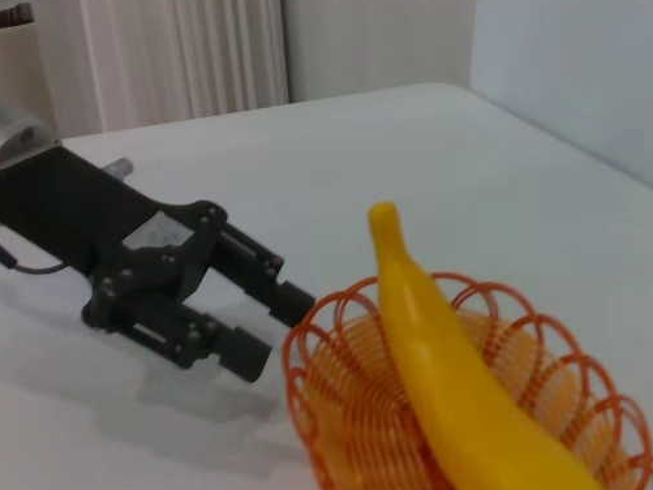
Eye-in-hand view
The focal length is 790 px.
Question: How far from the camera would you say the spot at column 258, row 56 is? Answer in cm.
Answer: 153 cm

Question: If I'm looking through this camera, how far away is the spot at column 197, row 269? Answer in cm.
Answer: 35 cm

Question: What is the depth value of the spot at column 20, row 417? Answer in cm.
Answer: 37 cm

